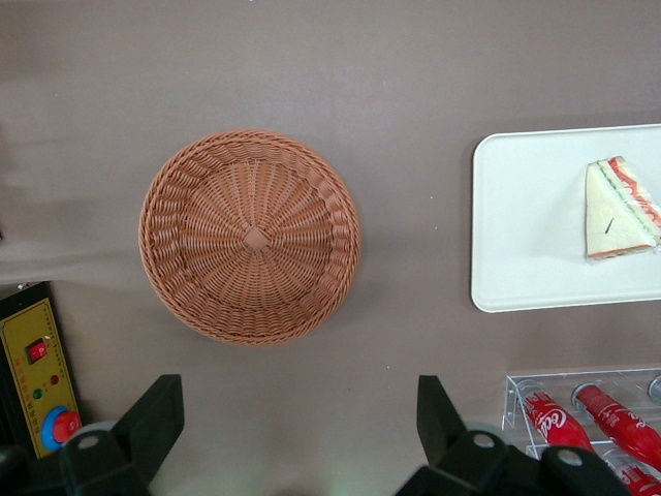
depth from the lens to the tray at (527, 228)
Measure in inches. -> The depth is 23.5 inches.
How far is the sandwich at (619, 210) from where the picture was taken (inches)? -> That's 21.2 inches.
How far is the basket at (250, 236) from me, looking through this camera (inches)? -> It's roughly 22.6 inches from the lens.
